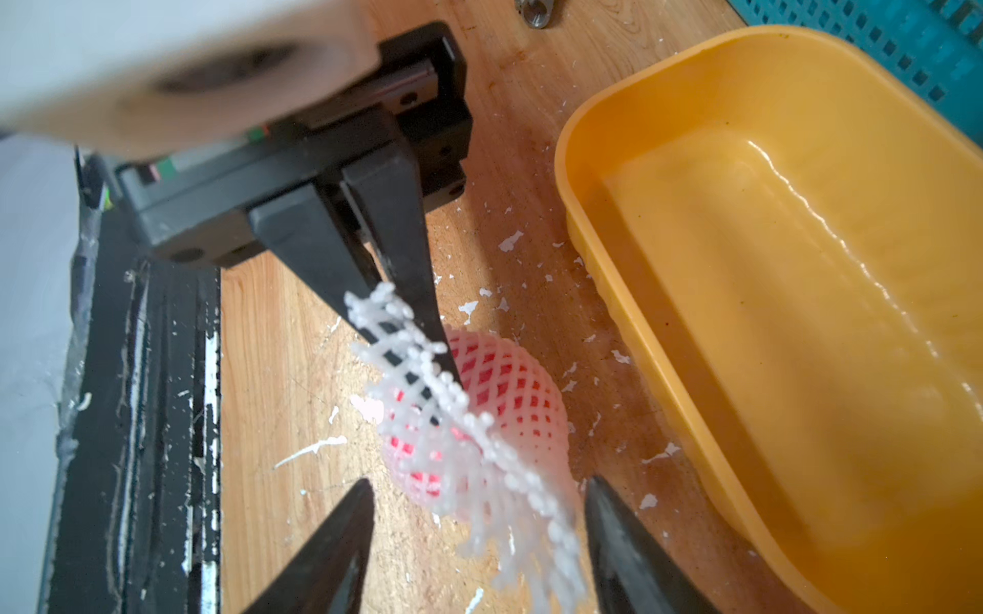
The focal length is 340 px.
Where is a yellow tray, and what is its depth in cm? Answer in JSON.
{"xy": [773, 193], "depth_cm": 22.2}
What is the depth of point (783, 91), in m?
0.20
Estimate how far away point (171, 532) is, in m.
0.22
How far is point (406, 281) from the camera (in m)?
0.10
